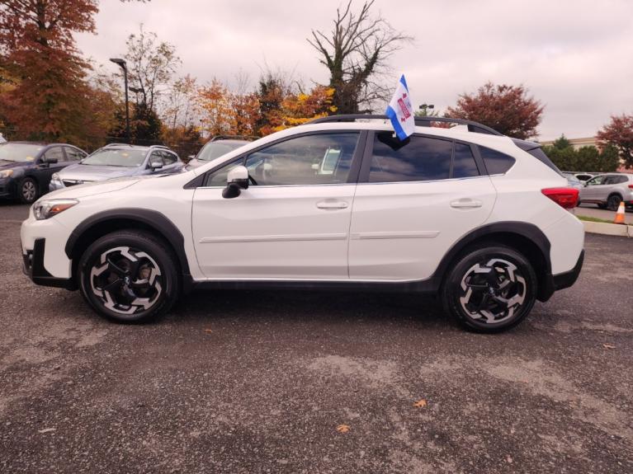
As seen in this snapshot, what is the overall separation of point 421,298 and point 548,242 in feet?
4.70

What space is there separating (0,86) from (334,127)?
31.5 m

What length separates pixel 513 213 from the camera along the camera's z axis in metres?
3.28

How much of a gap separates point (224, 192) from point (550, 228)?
2.56 m

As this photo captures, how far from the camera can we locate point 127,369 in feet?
8.86

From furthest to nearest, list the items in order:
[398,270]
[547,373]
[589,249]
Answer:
[589,249] > [398,270] > [547,373]

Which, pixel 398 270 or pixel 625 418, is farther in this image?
pixel 398 270

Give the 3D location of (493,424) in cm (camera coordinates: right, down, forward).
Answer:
(94, 99, 223)

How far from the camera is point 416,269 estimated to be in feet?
11.0

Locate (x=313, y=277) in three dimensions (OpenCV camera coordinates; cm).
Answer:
(-3, 33, 338)

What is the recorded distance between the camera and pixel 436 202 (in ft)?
10.7

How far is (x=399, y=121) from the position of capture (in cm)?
328

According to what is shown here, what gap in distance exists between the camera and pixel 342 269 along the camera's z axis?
335 centimetres

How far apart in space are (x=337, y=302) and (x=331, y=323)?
0.55 meters

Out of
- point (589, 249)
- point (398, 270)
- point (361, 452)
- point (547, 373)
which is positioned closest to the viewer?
point (361, 452)

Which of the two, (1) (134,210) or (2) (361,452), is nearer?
(2) (361,452)

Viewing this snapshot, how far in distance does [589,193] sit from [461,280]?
17016 mm

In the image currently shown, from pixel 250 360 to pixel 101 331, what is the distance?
1289mm

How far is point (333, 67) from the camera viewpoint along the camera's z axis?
30047 millimetres

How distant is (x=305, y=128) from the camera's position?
346cm

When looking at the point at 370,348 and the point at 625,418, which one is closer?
the point at 625,418

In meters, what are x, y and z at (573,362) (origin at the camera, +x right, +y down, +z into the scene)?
(1.84, 0.90, 3.01)

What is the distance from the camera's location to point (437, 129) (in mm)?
3506
